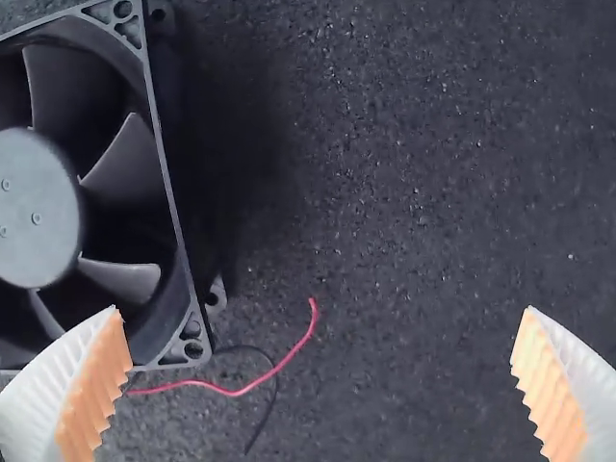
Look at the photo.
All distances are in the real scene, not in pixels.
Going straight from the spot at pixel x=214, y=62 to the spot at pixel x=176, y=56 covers 1.1 centimeters.
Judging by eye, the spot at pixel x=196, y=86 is 13.7 centimeters from the camera.
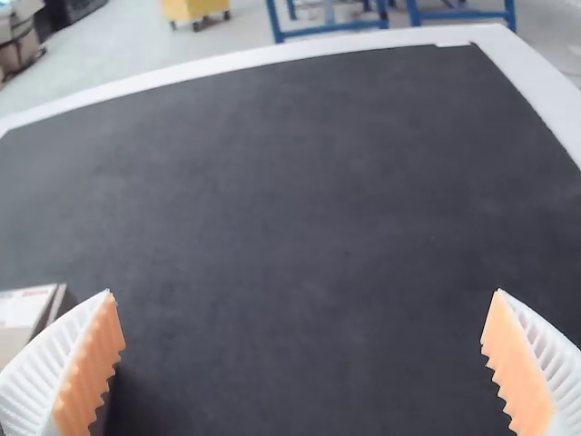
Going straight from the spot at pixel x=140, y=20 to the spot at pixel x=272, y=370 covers 506.2 centimeters.
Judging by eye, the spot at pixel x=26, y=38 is 441.3 centimeters from the camera.
